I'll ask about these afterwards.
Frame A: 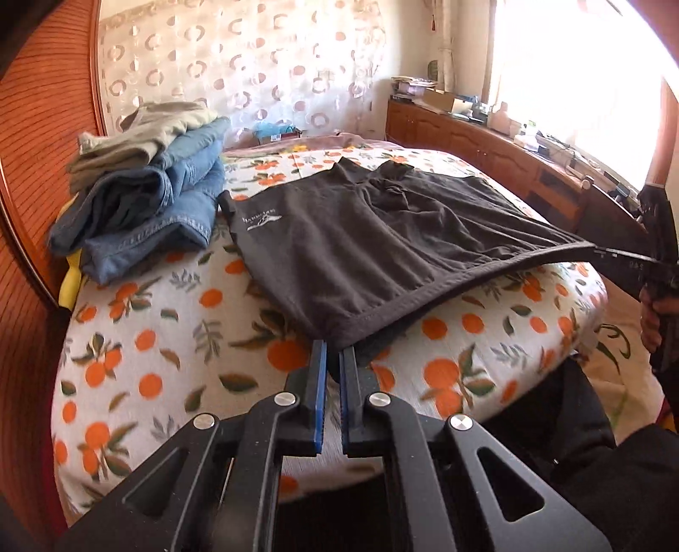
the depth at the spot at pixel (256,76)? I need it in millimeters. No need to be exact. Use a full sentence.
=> From the lens, the spot at pixel (256,76) is about 1410 millimetres away.
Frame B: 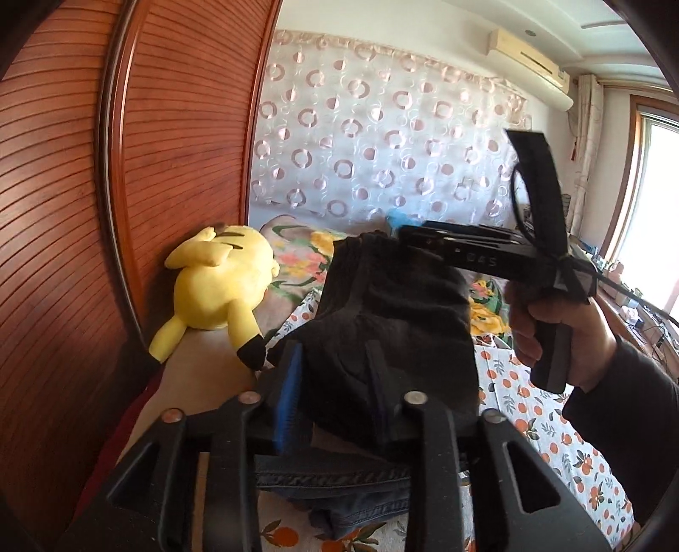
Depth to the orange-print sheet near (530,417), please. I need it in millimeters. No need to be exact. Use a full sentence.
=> Measured from the camera, the orange-print sheet near (530,417) is 260 millimetres away.
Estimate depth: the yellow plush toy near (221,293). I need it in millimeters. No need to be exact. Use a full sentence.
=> The distance between the camera and the yellow plush toy near (221,293) comes out to 505 millimetres.
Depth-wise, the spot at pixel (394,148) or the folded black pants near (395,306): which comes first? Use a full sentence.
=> Of the two, the spot at pixel (394,148) and the folded black pants near (395,306), the one nearest the camera is the folded black pants near (395,306).
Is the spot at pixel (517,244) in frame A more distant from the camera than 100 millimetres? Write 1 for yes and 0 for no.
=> 1
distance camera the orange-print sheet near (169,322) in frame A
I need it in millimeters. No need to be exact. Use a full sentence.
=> The distance between the camera and the orange-print sheet near (169,322) in frame A comes out to 176 millimetres.
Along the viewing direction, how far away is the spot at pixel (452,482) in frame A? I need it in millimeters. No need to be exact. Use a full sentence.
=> The camera sees the spot at pixel (452,482) in frame A at a depth of 49 millimetres.
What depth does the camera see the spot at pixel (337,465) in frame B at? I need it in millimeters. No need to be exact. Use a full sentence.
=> The spot at pixel (337,465) in frame B sits 127 millimetres from the camera.
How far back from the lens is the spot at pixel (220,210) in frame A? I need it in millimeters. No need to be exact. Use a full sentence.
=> The spot at pixel (220,210) in frame A appears at a camera distance of 290 millimetres.
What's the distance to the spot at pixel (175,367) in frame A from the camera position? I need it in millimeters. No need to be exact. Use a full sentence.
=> The distance from the camera to the spot at pixel (175,367) in frame A is 151 millimetres.
